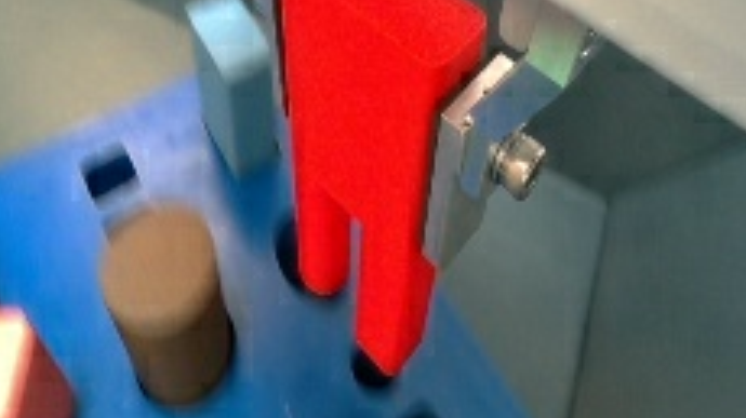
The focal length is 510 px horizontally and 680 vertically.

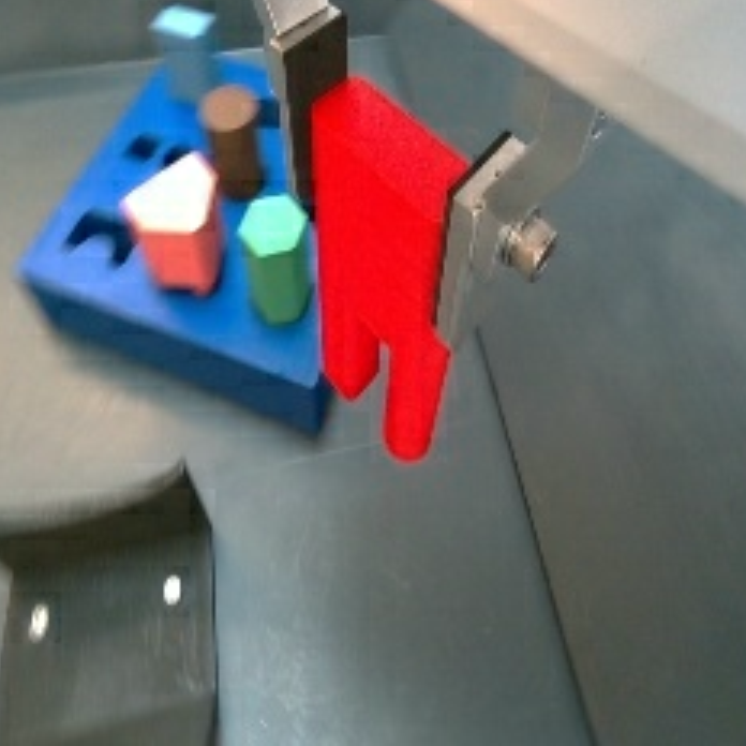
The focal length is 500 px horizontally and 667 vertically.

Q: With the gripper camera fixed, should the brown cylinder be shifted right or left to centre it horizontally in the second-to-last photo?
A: Right
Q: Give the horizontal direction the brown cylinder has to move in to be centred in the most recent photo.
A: Right
